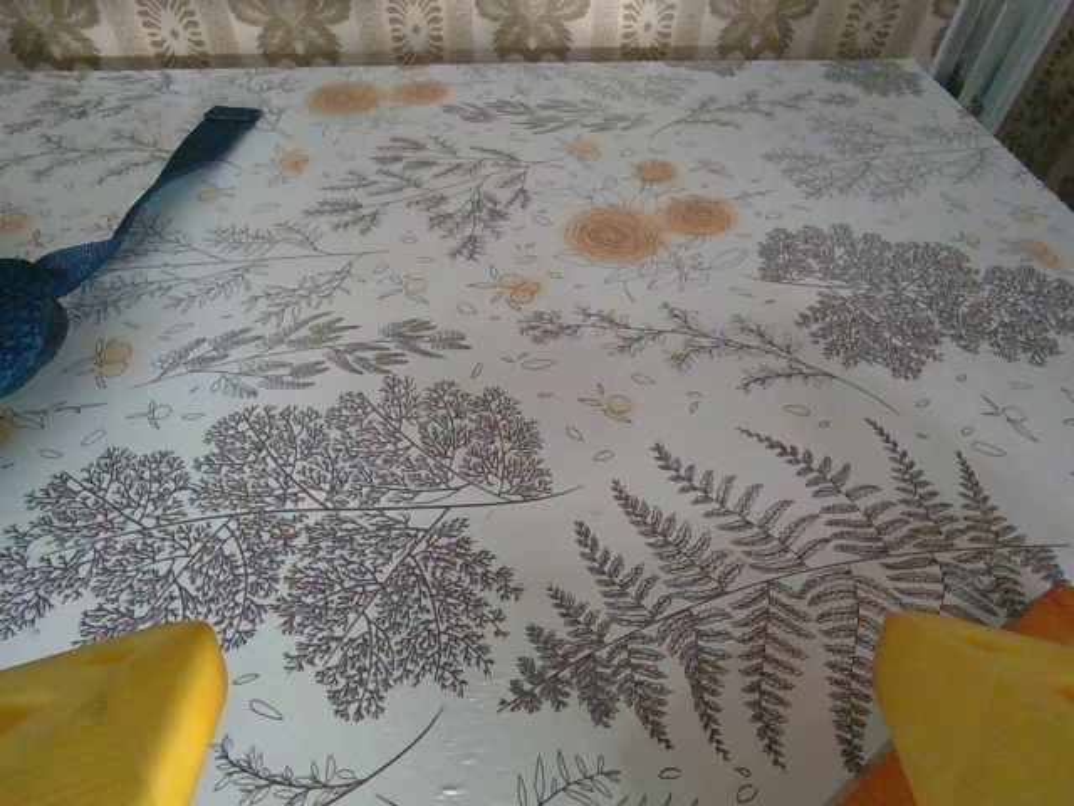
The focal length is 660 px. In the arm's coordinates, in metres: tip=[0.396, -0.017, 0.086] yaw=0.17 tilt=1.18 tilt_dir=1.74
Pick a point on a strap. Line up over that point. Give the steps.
Strap: pixel (225, 125)
Where the gripper would land: (544, 775)
Gap right in the image ≈ -0.157 m
Gap up in the image ≈ 0.288 m
Image right, in the arm's axes = (cos(yaw), sin(yaw)) = (cos(0.17), sin(0.17)) = (0.986, 0.169)
Image up, in the arm's axes = (-sin(yaw), cos(yaw)) = (-0.169, 0.986)
Move = gap right × image right + gap up × image up = -0.157 × (0.986, 0.169) + 0.288 × (-0.169, 0.986) = (-0.203, 0.257) m
Target = tip + move = (0.396, -0.017) + (-0.203, 0.257) = (0.193, 0.240) m
Length of the move = √((-0.203)² + 0.257²) = 0.328 m
Lined up to begin with (within 0.02 m)? 0.328 ≥ 0.02, so no
